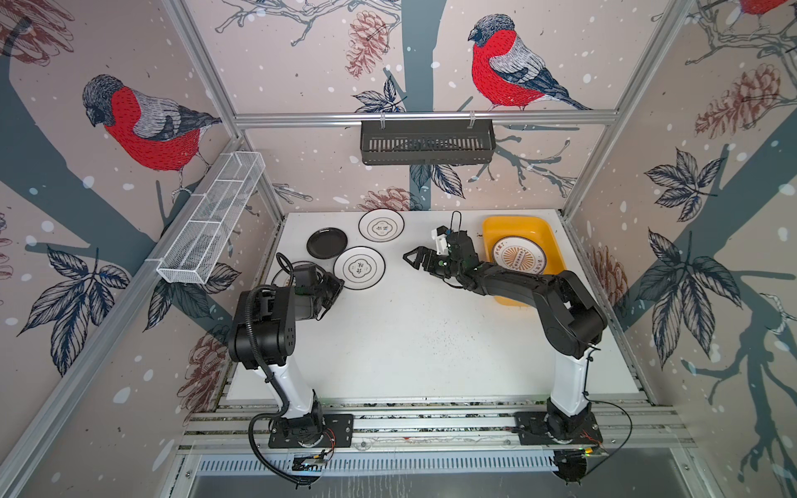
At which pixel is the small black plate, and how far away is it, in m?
(326, 242), 1.127 m
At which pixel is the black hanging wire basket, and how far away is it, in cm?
(455, 145), 106.6 cm
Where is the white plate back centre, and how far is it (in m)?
(377, 225), 1.184 m
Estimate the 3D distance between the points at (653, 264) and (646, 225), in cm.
10.8
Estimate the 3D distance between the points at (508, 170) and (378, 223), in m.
0.533
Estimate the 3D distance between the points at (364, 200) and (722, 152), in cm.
102.3
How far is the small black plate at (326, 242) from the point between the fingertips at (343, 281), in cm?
19.2
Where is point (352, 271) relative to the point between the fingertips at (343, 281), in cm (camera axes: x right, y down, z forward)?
2.7, -3.3, 3.0
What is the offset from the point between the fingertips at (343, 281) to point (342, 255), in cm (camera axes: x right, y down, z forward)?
-1.5, -8.8, 5.5
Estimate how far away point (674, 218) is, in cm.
73.8
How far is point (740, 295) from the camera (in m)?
0.600
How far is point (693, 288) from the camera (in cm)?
69.9
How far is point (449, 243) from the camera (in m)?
0.769
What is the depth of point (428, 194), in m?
1.204
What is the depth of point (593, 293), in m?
1.000
